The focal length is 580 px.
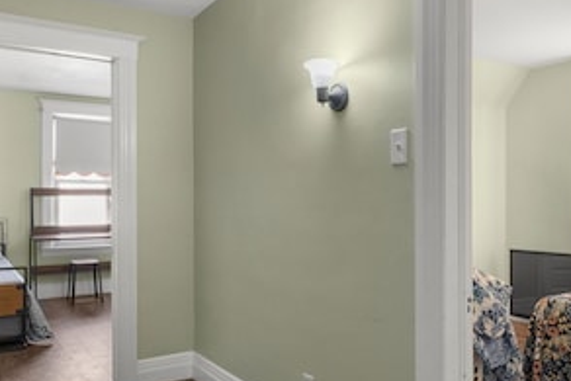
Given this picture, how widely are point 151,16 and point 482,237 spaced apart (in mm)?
3659

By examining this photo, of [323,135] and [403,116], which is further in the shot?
[323,135]

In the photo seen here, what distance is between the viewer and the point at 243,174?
3227 mm

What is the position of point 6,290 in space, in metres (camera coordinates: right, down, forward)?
(-2.21, 0.79, 4.52)

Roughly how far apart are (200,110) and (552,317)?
94.7 inches

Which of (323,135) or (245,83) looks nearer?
(323,135)

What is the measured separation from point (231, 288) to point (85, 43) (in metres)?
1.71

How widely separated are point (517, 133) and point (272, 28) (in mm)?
3651

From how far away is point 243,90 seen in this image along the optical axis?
3.23m

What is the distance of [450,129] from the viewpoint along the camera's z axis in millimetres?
1891

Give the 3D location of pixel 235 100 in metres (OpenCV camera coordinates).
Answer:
(-0.29, -0.51, 3.32)

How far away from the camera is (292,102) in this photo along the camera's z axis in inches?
110

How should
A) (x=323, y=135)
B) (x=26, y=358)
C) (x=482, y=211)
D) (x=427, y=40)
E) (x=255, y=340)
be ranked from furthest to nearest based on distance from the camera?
(x=482, y=211) → (x=26, y=358) → (x=255, y=340) → (x=323, y=135) → (x=427, y=40)

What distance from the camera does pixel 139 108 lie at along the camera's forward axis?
12.0 ft

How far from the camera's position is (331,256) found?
2467 mm

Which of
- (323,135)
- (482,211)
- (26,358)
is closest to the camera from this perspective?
(323,135)

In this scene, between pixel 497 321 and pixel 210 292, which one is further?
pixel 210 292

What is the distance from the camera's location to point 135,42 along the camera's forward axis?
366 centimetres

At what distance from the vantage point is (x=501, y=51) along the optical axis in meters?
5.03

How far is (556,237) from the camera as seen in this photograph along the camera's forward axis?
17.5 feet

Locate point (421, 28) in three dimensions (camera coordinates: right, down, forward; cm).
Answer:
(46, -54, 197)

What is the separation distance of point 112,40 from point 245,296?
1.77 meters

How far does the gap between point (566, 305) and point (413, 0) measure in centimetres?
187
